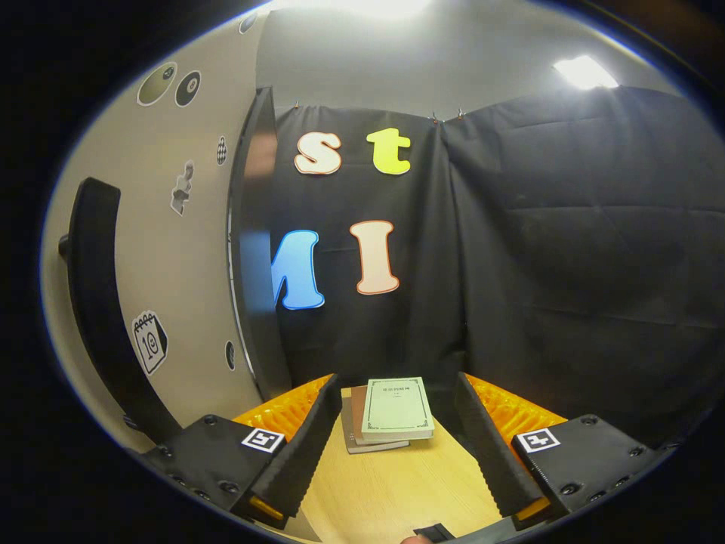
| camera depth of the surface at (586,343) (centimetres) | 42.6 |
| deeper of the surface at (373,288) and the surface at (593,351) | surface at (373,288) |
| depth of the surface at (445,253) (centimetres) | 79.9 |
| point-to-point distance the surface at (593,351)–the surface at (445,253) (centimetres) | 62.1 |
